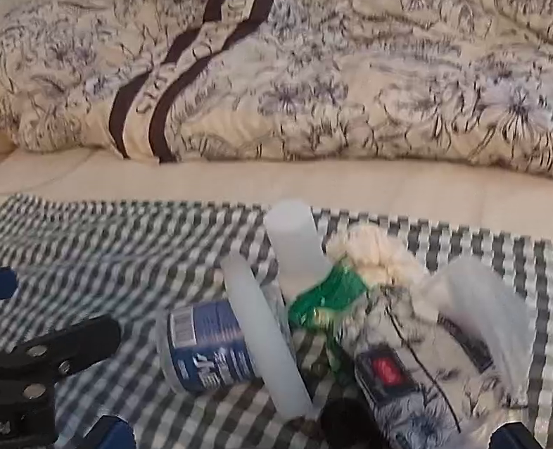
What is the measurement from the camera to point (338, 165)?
506mm

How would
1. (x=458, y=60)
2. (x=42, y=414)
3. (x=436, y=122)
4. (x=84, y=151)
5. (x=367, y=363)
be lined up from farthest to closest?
(x=84, y=151), (x=458, y=60), (x=436, y=122), (x=367, y=363), (x=42, y=414)

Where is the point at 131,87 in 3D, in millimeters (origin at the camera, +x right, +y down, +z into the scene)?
(-235, -227, 657)

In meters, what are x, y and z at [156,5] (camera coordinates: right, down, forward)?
(-0.250, -0.457, 0.794)

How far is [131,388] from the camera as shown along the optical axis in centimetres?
30.7

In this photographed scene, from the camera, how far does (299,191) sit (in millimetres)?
479

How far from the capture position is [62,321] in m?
0.38

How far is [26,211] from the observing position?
1.915 feet

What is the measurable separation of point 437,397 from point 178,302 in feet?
0.81

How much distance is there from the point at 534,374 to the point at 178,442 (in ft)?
0.81

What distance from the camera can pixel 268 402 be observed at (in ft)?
0.91

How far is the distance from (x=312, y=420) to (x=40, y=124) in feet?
2.52

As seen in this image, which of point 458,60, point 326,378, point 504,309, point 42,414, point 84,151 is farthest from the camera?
point 84,151

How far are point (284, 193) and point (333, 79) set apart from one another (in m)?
0.17

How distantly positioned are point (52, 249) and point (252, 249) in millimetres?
266

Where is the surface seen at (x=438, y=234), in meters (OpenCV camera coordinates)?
(0.142, 0.006, 0.366)

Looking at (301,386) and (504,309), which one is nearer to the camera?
(504,309)

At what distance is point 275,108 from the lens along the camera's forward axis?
522 mm

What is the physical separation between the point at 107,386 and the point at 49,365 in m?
0.20

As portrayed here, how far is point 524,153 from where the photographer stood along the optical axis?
0.40 m

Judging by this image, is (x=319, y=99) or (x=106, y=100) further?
(x=106, y=100)

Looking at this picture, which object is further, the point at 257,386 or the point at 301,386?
the point at 257,386

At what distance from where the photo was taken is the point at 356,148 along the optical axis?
487mm
